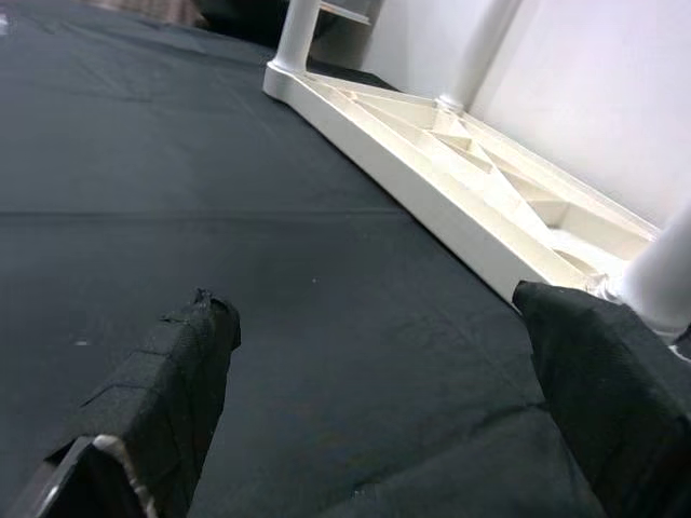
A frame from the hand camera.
> What's the range from the camera to point (443, 109)? Give it in cm. Spell it out.
seventy-seven centimetres
> What margin of depth does point (540, 494) have over point (211, 408)? Give it in cm. Spell it out.
twelve centimetres
> Range to point (555, 125)? Give it in cm. Spell it out.
sixty-nine centimetres
> From the camera, how far is point (51, 260)? Give it in cm. Spell it out.
twenty-two centimetres
> Which is closer to the camera if you compare point (633, 71) and point (90, 246)?
point (90, 246)
> What's the distance between point (211, 408) and point (555, 125)? Give it in cm. Spell it out.
seventy-four centimetres
